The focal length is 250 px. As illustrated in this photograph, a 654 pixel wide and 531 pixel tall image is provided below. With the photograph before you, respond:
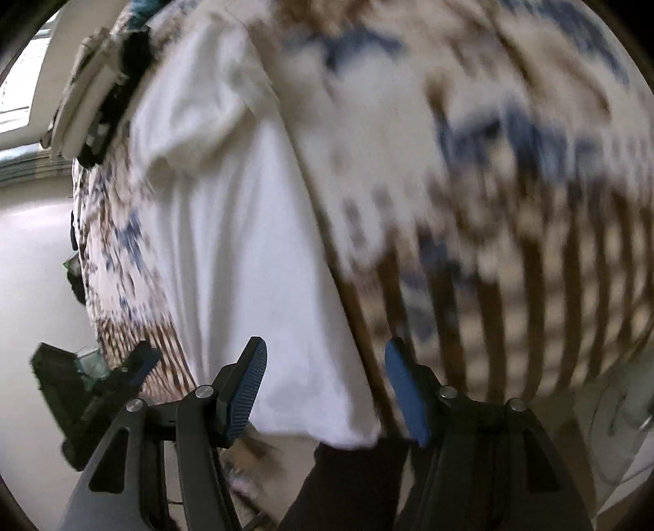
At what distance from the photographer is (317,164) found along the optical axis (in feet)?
0.572

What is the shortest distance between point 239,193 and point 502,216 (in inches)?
7.97

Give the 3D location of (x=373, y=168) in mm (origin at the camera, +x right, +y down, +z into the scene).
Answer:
(31, -70, 156)

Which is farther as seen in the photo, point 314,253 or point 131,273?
point 131,273

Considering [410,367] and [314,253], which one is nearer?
[410,367]

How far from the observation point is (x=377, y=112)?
142 mm

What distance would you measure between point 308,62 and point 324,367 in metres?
0.248

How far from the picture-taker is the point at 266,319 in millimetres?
218

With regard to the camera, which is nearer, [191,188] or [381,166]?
[381,166]

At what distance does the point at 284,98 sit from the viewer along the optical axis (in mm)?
172

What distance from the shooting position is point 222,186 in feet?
0.703

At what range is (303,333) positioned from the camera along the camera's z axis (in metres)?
0.198

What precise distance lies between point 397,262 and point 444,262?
3.1 centimetres

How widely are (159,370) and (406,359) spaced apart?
0.520 m

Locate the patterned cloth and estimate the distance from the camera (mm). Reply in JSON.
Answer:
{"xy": [511, 196], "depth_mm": 120}

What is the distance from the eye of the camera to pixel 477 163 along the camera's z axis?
0.412ft

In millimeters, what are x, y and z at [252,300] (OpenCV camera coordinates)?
(-65, 23, 222)

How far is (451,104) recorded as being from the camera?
12.0cm
